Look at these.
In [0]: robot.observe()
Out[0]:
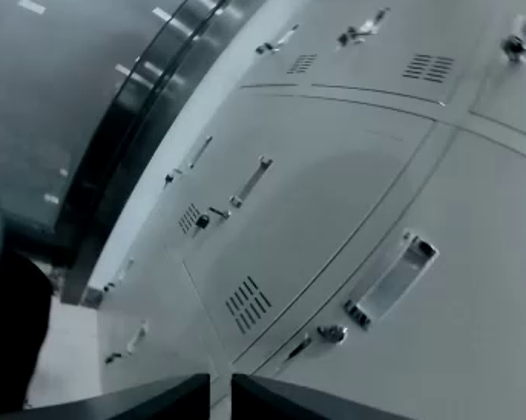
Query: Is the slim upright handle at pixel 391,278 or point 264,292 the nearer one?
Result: The slim upright handle at pixel 391,278.
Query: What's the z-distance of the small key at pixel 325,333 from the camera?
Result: 8.7 inches.
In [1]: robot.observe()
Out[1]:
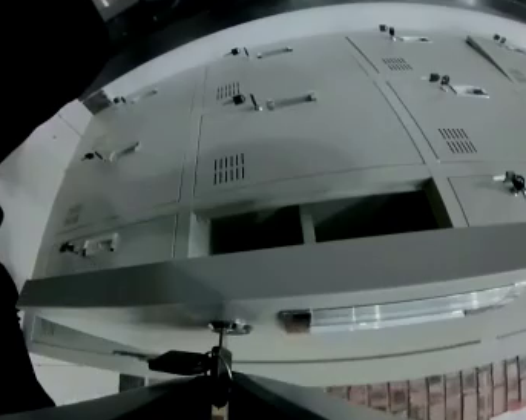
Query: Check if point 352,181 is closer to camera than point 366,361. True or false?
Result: False.
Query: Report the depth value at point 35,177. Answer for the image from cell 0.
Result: 25.5 inches.
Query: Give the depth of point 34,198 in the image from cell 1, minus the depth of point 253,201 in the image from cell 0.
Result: 3.8 inches.
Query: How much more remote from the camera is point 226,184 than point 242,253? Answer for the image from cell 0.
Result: 4.8 inches.
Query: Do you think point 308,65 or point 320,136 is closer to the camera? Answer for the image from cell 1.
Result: Point 320,136.
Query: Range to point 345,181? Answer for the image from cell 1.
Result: 15.1 inches.
